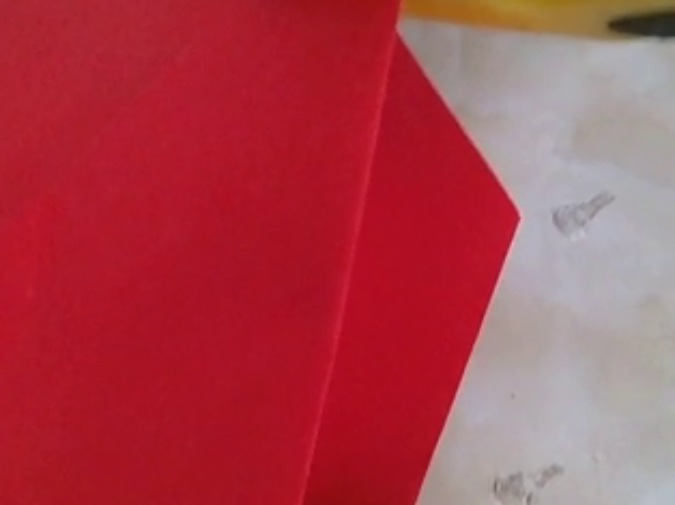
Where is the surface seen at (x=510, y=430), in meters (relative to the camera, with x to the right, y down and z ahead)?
(0.029, 0.030, 0.150)

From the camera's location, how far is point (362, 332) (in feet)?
0.48

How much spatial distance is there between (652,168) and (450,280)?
2.01 inches

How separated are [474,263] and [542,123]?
0.119 ft

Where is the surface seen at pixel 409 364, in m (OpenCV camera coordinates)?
(0.012, 0.019, 0.148)

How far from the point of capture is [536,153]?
17.4cm

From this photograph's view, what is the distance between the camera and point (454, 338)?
6.03 inches

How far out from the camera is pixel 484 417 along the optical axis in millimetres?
150

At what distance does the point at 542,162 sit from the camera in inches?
6.83

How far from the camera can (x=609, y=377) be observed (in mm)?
158

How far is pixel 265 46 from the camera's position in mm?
85

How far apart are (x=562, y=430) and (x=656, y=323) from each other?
1.13 inches

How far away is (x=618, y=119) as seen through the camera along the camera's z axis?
18.1 cm

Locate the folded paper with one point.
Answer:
(158, 295)
